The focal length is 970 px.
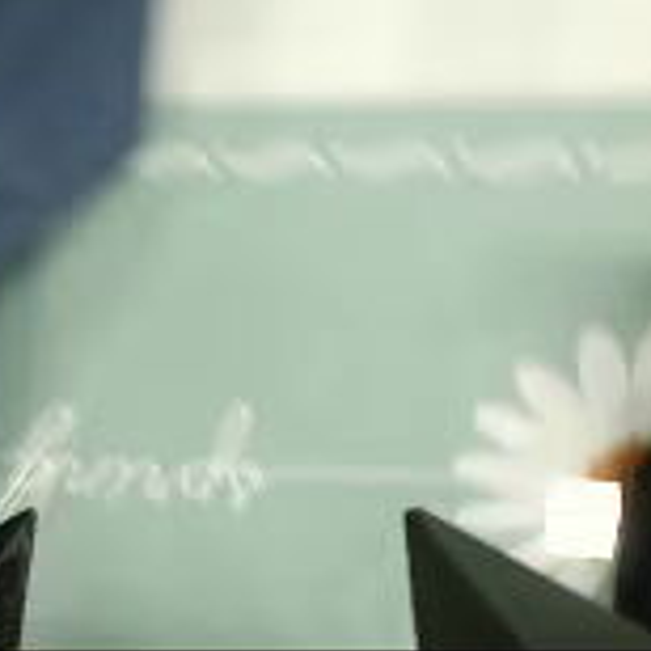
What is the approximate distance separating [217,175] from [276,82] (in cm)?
3.7

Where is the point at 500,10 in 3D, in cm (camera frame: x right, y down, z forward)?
(5.0, -9.1, 29.2)

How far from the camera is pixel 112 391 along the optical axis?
362 millimetres

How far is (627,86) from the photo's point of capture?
0.30 m

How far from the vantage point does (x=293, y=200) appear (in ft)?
1.06

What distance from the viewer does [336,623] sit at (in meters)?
0.40

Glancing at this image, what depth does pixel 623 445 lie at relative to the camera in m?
0.35

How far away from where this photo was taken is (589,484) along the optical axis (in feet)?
1.17

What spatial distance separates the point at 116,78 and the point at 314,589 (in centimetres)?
21.3

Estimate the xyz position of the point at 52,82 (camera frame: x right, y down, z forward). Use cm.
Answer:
(-8.9, -8.0, 31.3)

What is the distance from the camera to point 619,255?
31.8 centimetres

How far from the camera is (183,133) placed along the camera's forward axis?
0.32 meters

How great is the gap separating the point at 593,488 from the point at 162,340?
16.3 cm

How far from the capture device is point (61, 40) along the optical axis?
1.007ft

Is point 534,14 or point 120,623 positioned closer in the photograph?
point 534,14

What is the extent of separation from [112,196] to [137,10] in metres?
0.06

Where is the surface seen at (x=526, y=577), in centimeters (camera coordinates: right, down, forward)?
(3.3, 4.1, 16.3)

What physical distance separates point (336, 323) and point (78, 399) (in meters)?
0.11

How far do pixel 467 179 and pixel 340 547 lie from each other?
0.15m
